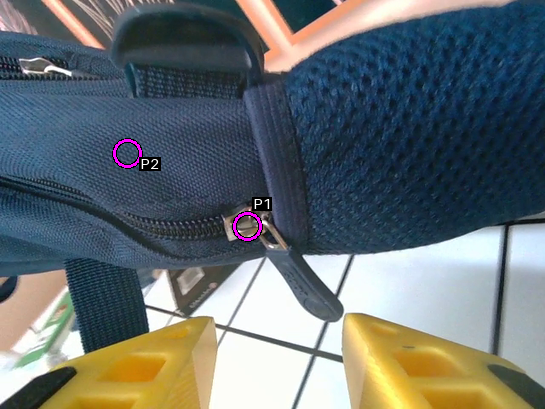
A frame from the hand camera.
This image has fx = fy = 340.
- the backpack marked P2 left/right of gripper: left
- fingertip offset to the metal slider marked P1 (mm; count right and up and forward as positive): (-8, 32, 4)
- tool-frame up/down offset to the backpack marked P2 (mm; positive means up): 50
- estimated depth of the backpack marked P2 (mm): 75
